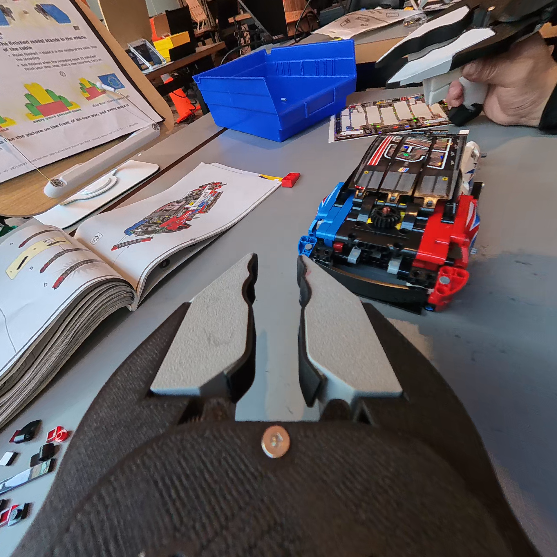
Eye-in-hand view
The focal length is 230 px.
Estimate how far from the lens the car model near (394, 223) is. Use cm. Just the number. 17.1
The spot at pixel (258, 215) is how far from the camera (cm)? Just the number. 31.0
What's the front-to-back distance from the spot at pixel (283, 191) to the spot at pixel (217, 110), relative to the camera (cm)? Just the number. 21.2
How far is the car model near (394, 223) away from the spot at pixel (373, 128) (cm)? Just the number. 32.8
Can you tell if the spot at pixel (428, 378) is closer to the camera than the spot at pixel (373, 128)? Yep
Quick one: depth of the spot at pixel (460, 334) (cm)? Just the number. 16.6
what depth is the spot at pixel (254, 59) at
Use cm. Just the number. 58.3
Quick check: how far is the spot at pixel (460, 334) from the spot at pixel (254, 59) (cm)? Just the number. 74.3
